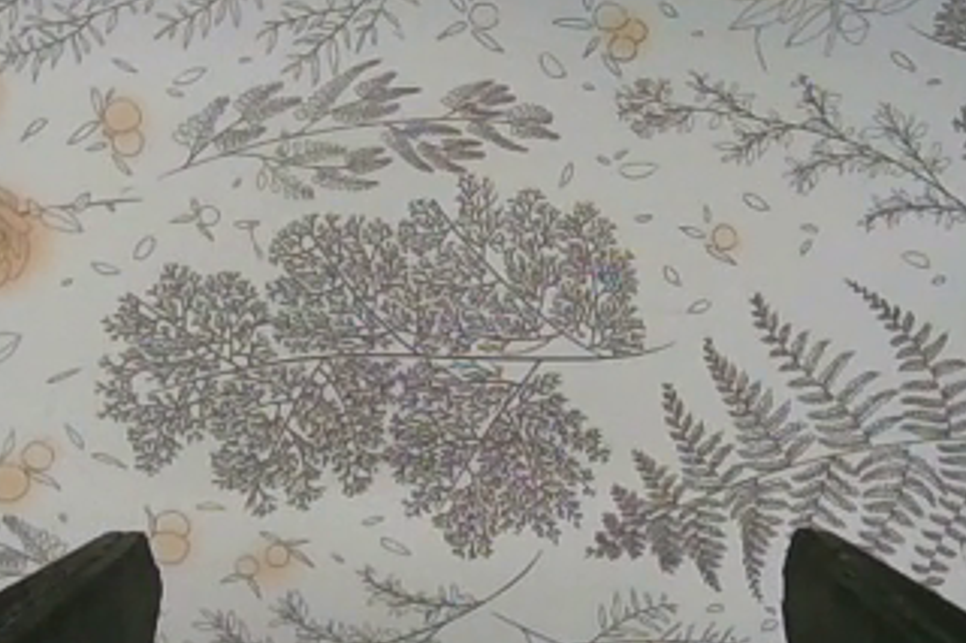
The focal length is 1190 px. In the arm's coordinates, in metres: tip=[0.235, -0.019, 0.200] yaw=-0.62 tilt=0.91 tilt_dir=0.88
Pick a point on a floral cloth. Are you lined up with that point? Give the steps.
Floral cloth: pixel (285, 167)
Spot straight below the gripper: (418, 496)
Error right in the picture ≈ -0.038 m
Error up in the picture ≈ 0.093 m
Picture right, in the arm's axes = (cos(yaw), sin(yaw)) = (cos(-0.62), sin(-0.62)) = (0.814, -0.581)
Picture up, in the arm's axes = (-sin(yaw), cos(yaw)) = (0.581, 0.814)
Move = error right × picture right + error up × picture up = -0.038 × (0.814, -0.581) + 0.093 × (0.581, 0.814) = (0.023, 0.098) m
Goal = tip + move = (0.235, -0.019) + (0.023, 0.098) = (0.258, 0.079) m
Distance to move = √(0.023² + 0.098²) = 0.101 m
Lined up (within 0.02 m)? 0.101 ≥ 0.02, so no
